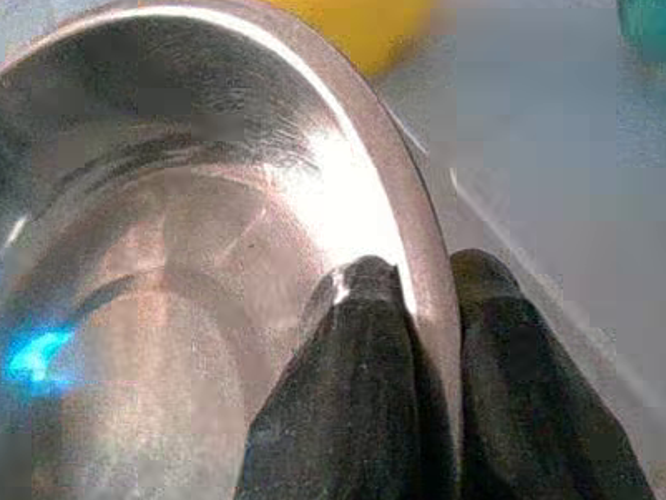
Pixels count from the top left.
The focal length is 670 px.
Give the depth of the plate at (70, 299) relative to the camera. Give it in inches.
6.6 inches
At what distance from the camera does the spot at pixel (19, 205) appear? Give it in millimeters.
170 millimeters
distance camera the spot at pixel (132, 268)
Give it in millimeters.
161 millimeters
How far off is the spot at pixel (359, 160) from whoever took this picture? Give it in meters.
0.088 meters
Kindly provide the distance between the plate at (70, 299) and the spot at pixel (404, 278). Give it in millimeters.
116 millimeters
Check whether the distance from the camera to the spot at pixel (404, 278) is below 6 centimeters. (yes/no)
no
